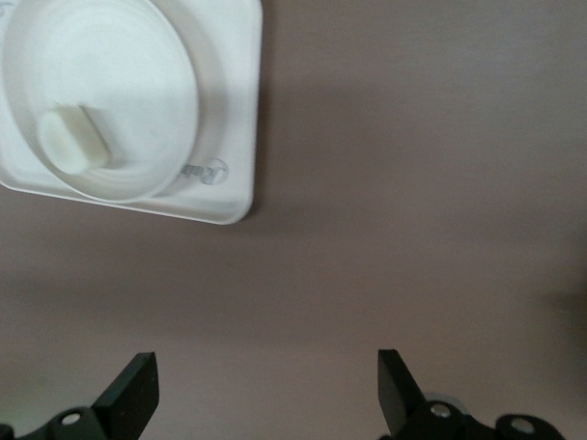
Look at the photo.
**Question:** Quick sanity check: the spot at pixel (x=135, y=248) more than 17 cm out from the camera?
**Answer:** Yes

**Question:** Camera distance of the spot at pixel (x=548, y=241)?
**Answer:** 32.3 cm

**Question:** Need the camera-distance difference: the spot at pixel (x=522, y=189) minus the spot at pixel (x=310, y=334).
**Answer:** -9.5 cm

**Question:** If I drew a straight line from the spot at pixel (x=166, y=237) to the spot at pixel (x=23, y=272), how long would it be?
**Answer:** 21.8 cm

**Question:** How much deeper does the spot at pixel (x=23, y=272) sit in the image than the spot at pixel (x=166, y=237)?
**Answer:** 6.2 cm

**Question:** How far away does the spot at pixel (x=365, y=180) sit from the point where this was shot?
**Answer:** 33.9 cm

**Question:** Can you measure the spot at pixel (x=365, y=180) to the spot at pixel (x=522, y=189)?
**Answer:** 13.1 cm

